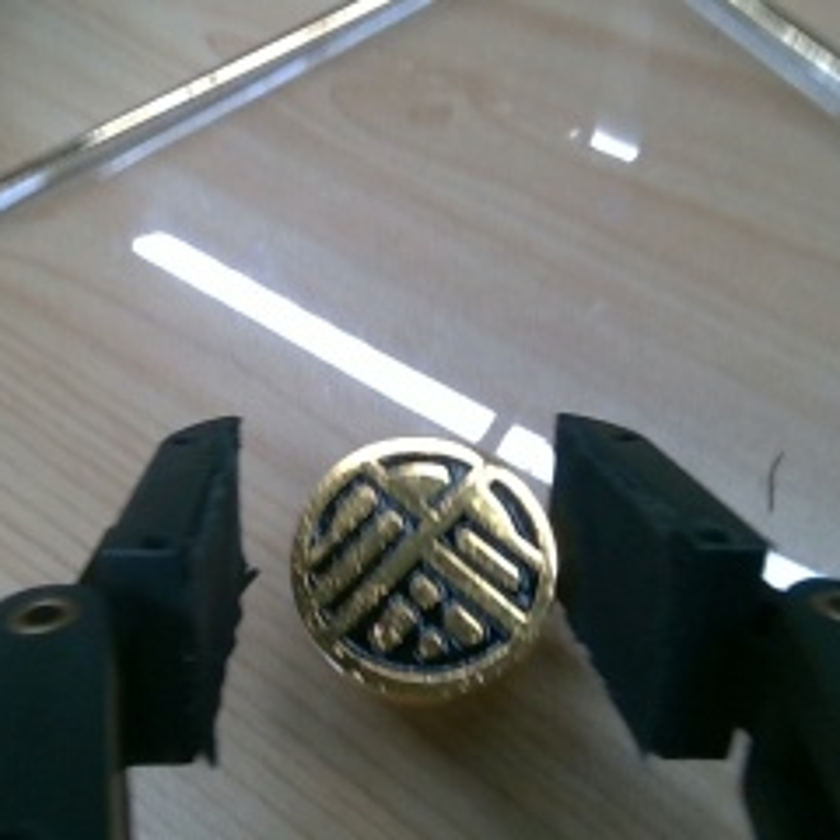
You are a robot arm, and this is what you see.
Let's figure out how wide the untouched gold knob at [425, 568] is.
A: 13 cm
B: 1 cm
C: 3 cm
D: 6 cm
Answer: C: 3 cm
